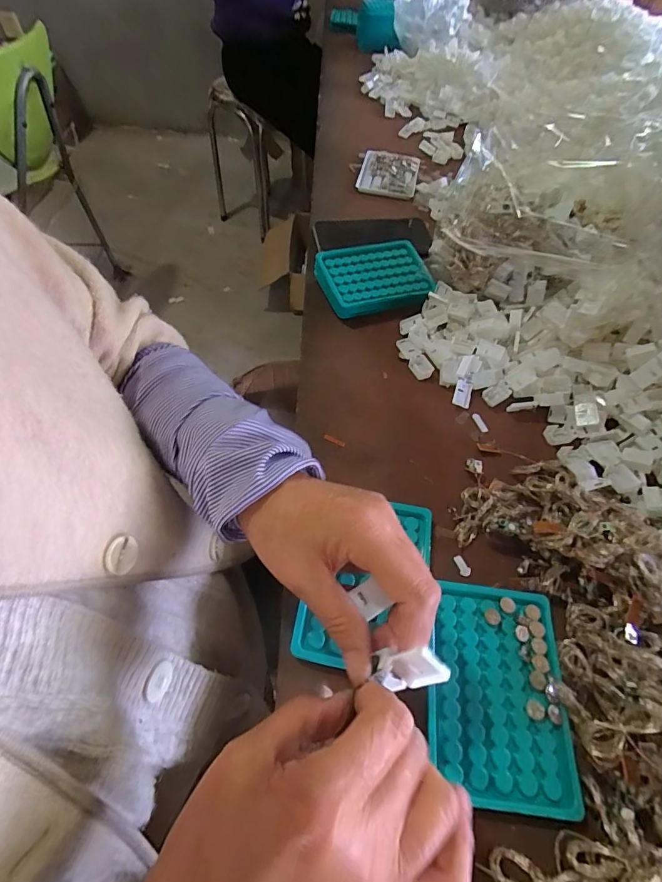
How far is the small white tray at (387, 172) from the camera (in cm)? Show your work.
Edge pixels: (359, 171), (417, 181)
Physical size ≈ 9.9 cm
Apparent size = √((417 − 359)² + (181 − 171)²) = 59 px
Focal length ≈ 410 px
Distance = focal length × physical size ÷ apparent size = 410 × 9.9 ÷ 59 = 68.8 cm
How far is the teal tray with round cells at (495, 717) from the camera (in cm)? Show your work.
Edge pixels: (474, 585), (513, 814)
Physical size ≈ 16.5 cm
Apparent size = √((513 − 474)² + (814 − 585)²) = 232 px
Distance = focal length × physical size ÷ apparent size = 410 × 16.5 ÷ 232 = 29.2 cm
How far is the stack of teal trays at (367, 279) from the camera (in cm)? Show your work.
Edge pixels: (321, 290), (428, 270)
Physical size ≈ 13.7 cm
Apparent size = √((428 − 321)² + (290 − 270)²) = 109 px
Distance = focal length × physical size ÷ apparent size = 410 × 13.7 ÷ 109 = 51.5 cm
